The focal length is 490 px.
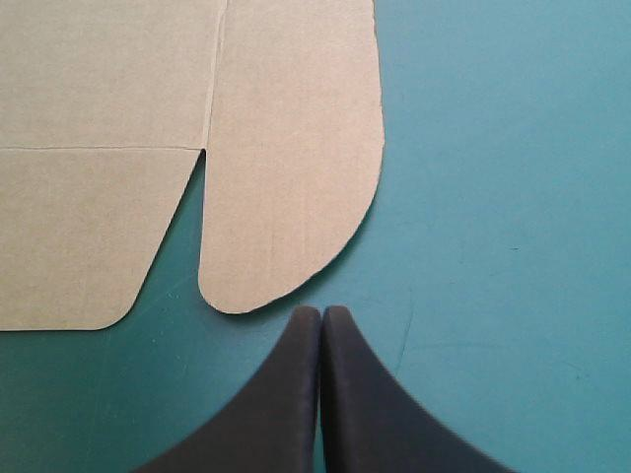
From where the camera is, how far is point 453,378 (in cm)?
21.7

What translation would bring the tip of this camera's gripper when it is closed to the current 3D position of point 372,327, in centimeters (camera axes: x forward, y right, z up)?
(10.5, 2.6, -2.1)

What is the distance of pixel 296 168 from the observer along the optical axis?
261 mm

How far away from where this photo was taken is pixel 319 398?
10.6cm

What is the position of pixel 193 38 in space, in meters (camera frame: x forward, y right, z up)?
(0.300, -0.074, 0.107)

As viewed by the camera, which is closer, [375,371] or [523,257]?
[375,371]

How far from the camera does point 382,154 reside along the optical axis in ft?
0.86

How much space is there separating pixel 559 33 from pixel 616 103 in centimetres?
5.5

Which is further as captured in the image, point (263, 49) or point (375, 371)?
point (263, 49)

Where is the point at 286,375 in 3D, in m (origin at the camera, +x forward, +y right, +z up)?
(0.086, -0.005, -0.029)

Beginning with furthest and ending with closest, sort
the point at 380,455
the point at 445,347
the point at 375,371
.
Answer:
the point at 445,347, the point at 375,371, the point at 380,455

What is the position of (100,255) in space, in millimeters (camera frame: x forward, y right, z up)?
(246, -107, -21)

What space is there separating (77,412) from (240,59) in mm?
204

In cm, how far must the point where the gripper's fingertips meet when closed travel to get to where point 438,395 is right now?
11.7

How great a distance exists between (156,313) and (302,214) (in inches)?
3.38

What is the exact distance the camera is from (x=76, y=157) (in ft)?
0.88

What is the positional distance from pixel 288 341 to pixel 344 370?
0.048 ft

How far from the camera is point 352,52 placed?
0.29 m

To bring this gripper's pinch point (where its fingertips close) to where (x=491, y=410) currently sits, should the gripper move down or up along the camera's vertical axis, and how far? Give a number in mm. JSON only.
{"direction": "down", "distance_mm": 53}

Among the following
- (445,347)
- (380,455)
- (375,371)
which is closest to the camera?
(380,455)

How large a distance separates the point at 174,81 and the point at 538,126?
8.15 inches

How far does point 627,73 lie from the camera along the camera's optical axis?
0.912ft

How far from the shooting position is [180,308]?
0.771ft

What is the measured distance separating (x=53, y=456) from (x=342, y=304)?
0.466 feet

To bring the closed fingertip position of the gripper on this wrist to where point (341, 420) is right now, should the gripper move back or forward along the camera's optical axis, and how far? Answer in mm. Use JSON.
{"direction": "back", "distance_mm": 49}

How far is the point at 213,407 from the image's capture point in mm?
217

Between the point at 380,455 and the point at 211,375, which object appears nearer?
the point at 380,455
